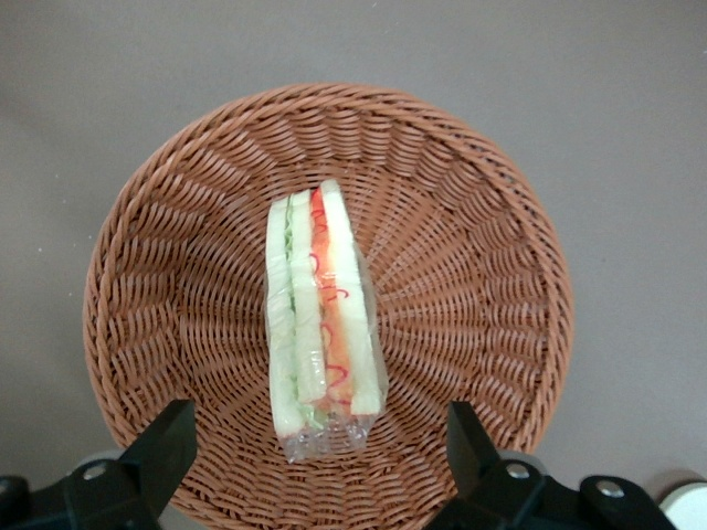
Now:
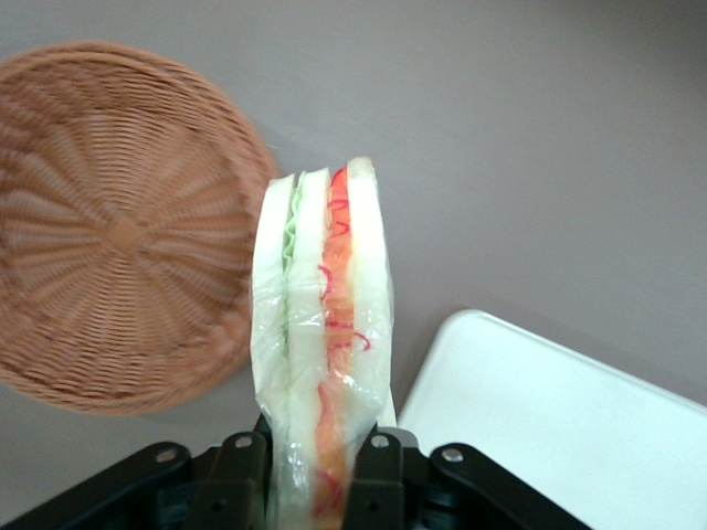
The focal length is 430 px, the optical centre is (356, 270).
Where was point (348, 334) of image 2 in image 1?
moved
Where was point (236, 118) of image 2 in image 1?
[542, 223]
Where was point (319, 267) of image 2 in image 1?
moved
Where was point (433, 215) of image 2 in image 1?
[691, 362]
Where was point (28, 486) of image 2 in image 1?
out of view
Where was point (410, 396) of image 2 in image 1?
out of view
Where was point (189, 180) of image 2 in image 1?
[426, 269]
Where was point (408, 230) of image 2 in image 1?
[657, 373]
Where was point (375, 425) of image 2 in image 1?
on the gripper
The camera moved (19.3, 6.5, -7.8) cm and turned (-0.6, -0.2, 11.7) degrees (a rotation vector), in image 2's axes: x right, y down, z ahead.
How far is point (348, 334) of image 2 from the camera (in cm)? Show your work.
In image 1: it moved, so can't triangulate
Depth by eye ≈ 13.5 cm
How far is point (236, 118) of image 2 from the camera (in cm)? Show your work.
In image 1: (542, 223)
Lens distortion: small
Corrected for the turn = (542, 223) rotated by (0.6, 0.2, -11.7) degrees = (530, 181)
Parallax in x = 530 − 236 = 294 px
Pixels from centre = 530 − 356 = 174 px
Depth = (focal length × move right − pixels from centre × move ahead) ÷ parallax = (430 × 19.3 − 174 × (-7.8)) ÷ 294 = (8299 − (-1357.2)) ÷ 294 = 9656.2 ÷ 294 = 32.8 cm
